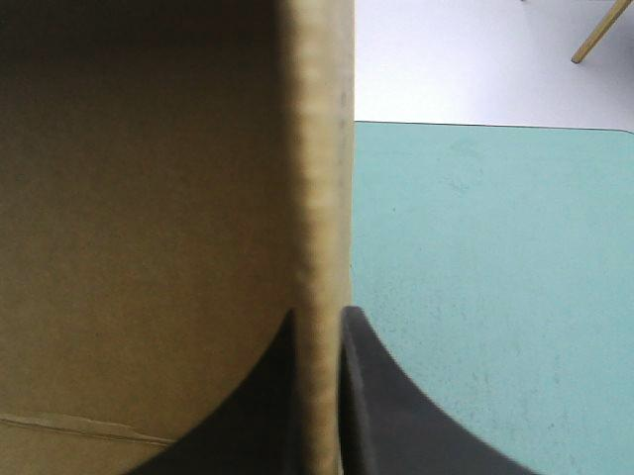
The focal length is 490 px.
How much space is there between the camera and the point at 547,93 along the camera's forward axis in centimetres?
72.7

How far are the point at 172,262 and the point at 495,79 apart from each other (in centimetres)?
67.7

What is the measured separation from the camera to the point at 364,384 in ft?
0.27

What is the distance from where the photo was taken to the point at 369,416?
0.242ft

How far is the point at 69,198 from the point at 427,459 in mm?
169

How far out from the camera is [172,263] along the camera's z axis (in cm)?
18.9

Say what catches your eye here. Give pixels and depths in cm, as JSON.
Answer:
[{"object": "box", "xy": [149, 197], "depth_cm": 18.5}]

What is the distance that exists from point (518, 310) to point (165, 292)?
0.39m

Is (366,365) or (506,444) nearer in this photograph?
(366,365)

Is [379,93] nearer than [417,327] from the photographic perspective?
No

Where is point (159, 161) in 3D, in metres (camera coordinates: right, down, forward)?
(-0.058, -0.020, 0.182)

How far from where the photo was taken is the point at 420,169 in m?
0.59

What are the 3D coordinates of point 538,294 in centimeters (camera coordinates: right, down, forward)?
(21.9, 7.9, 48.6)

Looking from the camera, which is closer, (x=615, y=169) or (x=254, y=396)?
(x=254, y=396)

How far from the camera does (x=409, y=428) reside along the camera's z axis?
2.77 inches

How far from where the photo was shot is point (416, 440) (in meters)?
0.07

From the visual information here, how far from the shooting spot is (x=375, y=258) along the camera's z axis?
1.682ft

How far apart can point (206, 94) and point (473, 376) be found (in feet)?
1.21
